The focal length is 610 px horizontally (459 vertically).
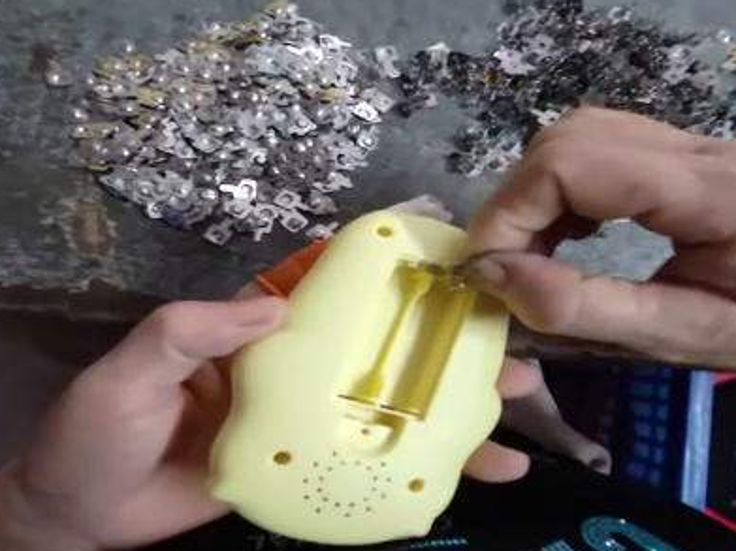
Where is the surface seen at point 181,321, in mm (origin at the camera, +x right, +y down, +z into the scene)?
(-45, 15, 149)

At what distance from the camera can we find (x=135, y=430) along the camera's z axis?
0.16m

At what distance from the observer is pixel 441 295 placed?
17.8cm

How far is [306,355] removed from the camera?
0.501ft

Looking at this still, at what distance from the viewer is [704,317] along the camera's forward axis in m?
0.14

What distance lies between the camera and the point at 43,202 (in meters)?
0.25

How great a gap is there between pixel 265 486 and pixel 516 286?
0.290 ft

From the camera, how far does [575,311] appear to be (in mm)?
140

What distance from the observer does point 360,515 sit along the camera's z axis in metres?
0.15

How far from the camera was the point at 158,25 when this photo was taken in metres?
0.27

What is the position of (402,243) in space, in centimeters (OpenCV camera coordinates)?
(1.0, -1.1, 16.6)

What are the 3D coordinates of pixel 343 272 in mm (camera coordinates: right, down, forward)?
(-6, -1, 161)

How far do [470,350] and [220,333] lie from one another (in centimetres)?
6.7

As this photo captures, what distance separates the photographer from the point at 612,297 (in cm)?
14.0
